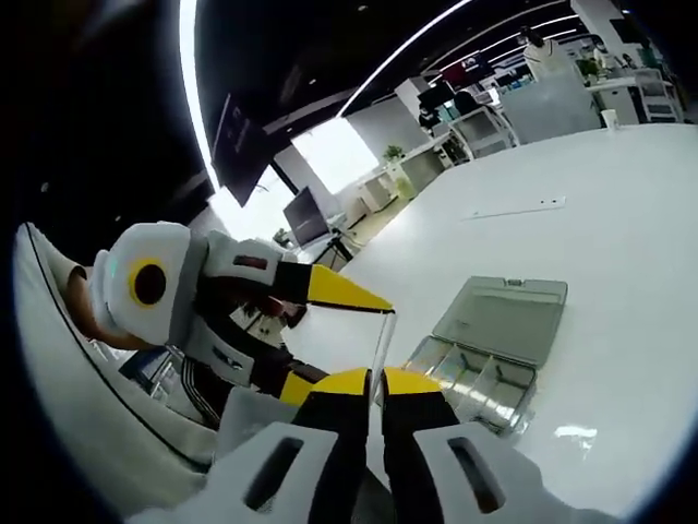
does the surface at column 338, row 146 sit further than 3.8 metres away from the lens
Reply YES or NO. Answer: YES
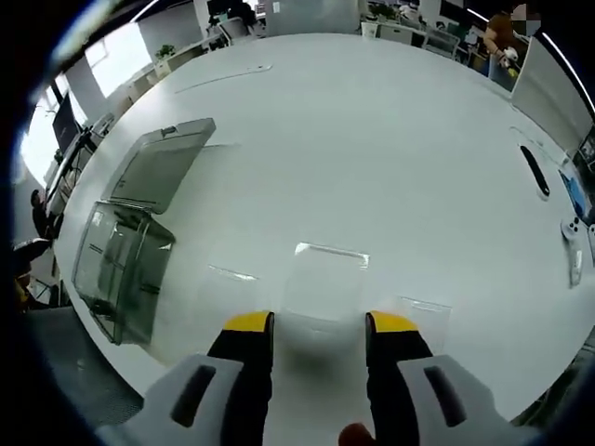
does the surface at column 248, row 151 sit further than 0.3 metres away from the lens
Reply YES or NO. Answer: NO
